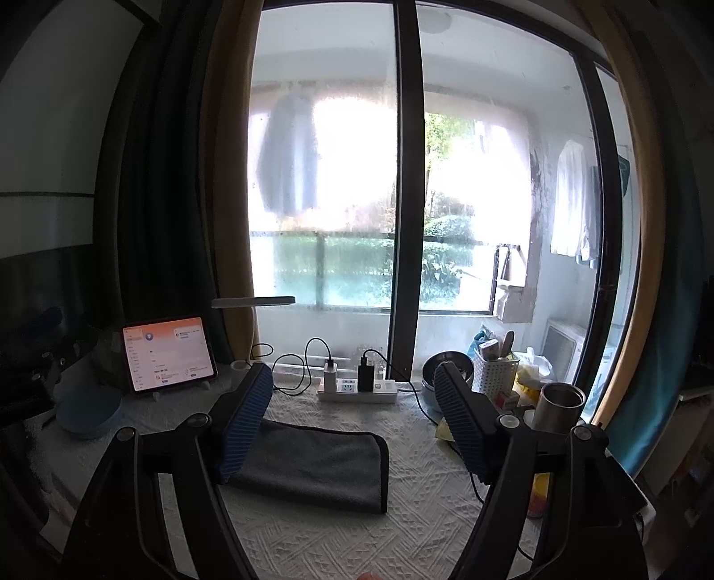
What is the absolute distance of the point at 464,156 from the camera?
0.693 metres

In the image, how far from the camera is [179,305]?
0.671 metres

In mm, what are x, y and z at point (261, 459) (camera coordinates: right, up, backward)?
(-160, -294, -397)

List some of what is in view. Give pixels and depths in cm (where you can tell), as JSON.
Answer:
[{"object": "lit tablet", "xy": [168, 359], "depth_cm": 56.2}, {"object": "bowl", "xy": [430, 374]}]

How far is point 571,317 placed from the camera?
850 mm

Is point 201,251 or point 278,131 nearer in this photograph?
point 201,251

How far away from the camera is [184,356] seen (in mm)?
597

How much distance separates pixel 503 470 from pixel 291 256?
2.515 ft

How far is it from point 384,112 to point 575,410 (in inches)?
33.83

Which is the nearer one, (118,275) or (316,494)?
(316,494)

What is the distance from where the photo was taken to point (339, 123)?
27.20 inches

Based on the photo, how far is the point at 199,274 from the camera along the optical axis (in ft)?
2.039

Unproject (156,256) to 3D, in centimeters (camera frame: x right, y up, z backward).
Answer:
(-53.9, 9.8, -61.2)

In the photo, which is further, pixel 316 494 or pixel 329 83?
pixel 329 83

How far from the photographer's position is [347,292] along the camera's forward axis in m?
0.805

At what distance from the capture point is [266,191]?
2.382ft

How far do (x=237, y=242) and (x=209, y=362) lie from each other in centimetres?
32.2

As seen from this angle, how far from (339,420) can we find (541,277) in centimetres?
80.5
